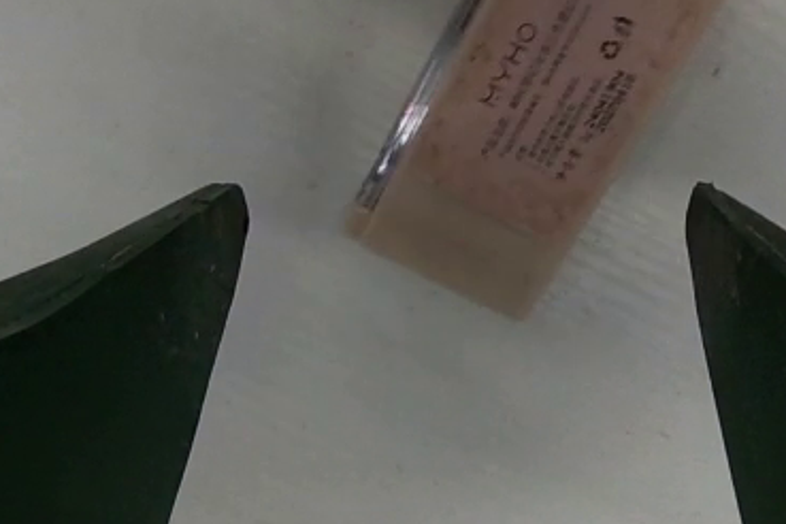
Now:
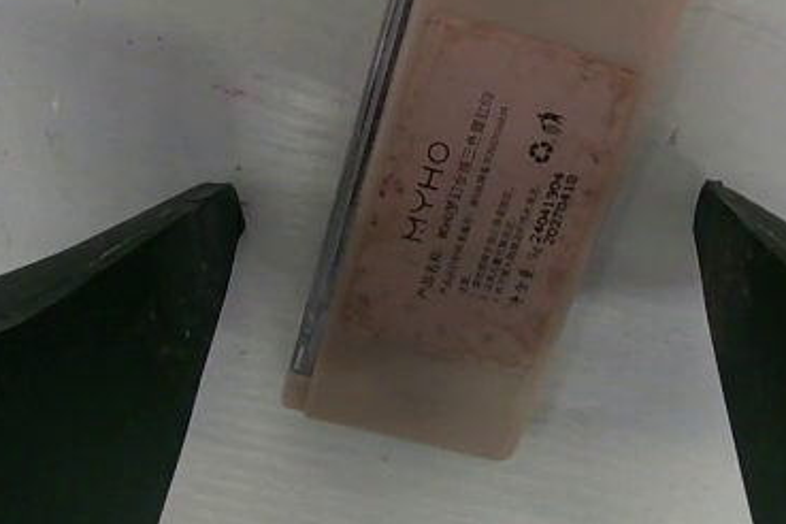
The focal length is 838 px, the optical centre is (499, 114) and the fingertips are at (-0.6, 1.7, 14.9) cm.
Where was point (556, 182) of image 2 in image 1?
[617, 78]
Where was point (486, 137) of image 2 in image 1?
[568, 27]
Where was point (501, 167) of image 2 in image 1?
[575, 56]
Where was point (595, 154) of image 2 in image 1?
[654, 60]
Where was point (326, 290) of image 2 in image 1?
[403, 137]
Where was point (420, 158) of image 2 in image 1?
[510, 34]
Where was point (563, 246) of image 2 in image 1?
[611, 135]
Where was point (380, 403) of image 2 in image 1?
[426, 245]
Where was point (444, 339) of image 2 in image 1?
[493, 198]
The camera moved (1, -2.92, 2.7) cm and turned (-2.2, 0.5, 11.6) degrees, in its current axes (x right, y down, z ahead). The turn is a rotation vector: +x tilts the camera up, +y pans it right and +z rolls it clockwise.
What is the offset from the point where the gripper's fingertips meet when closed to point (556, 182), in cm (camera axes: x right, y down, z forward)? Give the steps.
In image 1: (617, 78)
Lens distortion: small
With the camera's turn undone = (617, 78) rotated by (2.2, -0.5, -11.6) degrees = (597, 24)
Disparity in y = 24 - 182 = -158 px
Pixels from centre = 24 - 114 = -90 px
Depth = (focal length * move down - pixels from centre * move ahead) / disparity = (838 * (-2.92) - (-90) * 2.7) / (-158) = (-2446.96 - (-243)) / (-158) = -2203.96 / (-158) = 13.9 cm
Right of the camera = (x - centre x) * depth / focal length = (556 - 499) * 13.9 / 838 = 0.9 cm
Down from the camera = (y - centre y) * depth / focal length = (182 - 114) * 13.9 / 838 = 1.1 cm
From the fingertips = (right, down, depth) - fingertips = (0.9, 1.1, 13.9) - (-0.6, 1.7, 14.9) = (1.5, -0.6, -1.0) cm
Is that point where the fingertips would close? maybe
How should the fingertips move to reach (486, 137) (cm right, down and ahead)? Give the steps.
In image 1: (568, 27)
Lens distortion: small
With the camera's turn undone = (568, 27) rotated by (2.2, -0.5, -11.6) degrees = (539, -17)
Disparity in y = -17 - 137 = -154 px
Pixels from centre = -17 - 114 = -131 px
Depth = (focal length * move down - pixels from centre * move ahead) / disparity = (838 * (-2.92) - (-131) * 2.7) / (-154) = (-2446.96 - (-353.7)) / (-154) = -2093.26 / (-154) = 13.6 cm
Right of the camera = (x - centre x) * depth / focal length = (486 - 499) * 13.6 / 838 = -0.2 cm
Down from the camera = (y - centre y) * depth / focal length = (137 - 114) * 13.6 / 838 = 0.4 cm
From the fingertips = (right, down, depth) - fingertips = (-0.2, 0.4, 13.6) - (-0.6, 1.7, 14.9) = (0.4, -1.3, -1.3) cm
Is that point where the fingertips would close? no
